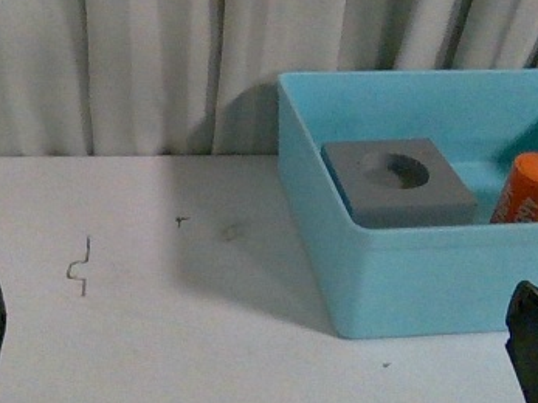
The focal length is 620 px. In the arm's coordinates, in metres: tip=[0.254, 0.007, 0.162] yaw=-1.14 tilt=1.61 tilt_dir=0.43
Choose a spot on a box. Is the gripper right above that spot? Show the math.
Box: pixel (467, 272)
Where the gripper would land: below the image
Offset right in the image ≈ 0.178 m
Offset up in the image ≈ 0.233 m
Image right, in the arm's axes = (cos(yaw), sin(yaw)) = (cos(-1.14), sin(-1.14)) = (0.418, -0.909)
Image up, in the arm's axes = (-sin(yaw), cos(yaw)) = (0.909, 0.418)
Move = offset right * image right + offset up * image up = 0.178 * (0.418, -0.909) + 0.233 * (0.909, 0.418) = (0.286, -0.064) m
Goal = tip + move = (0.254, 0.007) + (0.286, -0.064) = (0.540, -0.057) m
Length of the move = sqrt(0.286^2 + (-0.064)^2) = 0.293 m
Lined up (within 0.02 m)? 0.293 >= 0.02, so no
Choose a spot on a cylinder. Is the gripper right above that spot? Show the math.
Cylinder: pixel (537, 188)
Where the gripper would land: below the image
Offset right in the image ≈ 0.250 m
Offset up in the image ≈ 0.299 m
Image right, in the arm's axes = (cos(yaw), sin(yaw)) = (cos(-1.14), sin(-1.14)) = (0.418, -0.909)
Image up, in the arm's axes = (-sin(yaw), cos(yaw)) = (0.909, 0.418)
Move = offset right * image right + offset up * image up = 0.250 * (0.418, -0.909) + 0.299 * (0.909, 0.418) = (0.376, -0.102) m
Goal = tip + move = (0.254, 0.007) + (0.376, -0.102) = (0.630, -0.095) m
Length of the move = sqrt(0.376^2 + (-0.102)^2) = 0.390 m
Lined up (within 0.02 m)? 0.390 >= 0.02, so no
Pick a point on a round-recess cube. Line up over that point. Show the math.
Round-recess cube: pixel (399, 182)
Where the gripper would land: below the image
Offset right in the image ≈ 0.159 m
Offset up in the image ≈ 0.324 m
Image right, in the arm's axes = (cos(yaw), sin(yaw)) = (cos(-1.14), sin(-1.14)) = (0.418, -0.909)
Image up, in the arm's axes = (-sin(yaw), cos(yaw)) = (0.909, 0.418)
Move = offset right * image right + offset up * image up = 0.159 * (0.418, -0.909) + 0.324 * (0.909, 0.418) = (0.361, -0.009) m
Goal = tip + move = (0.254, 0.007) + (0.361, -0.009) = (0.615, -0.002) m
Length of the move = sqrt(0.361^2 + (-0.009)^2) = 0.361 m
Lined up before moving (within 0.02 m)? 0.361 >= 0.02, so no
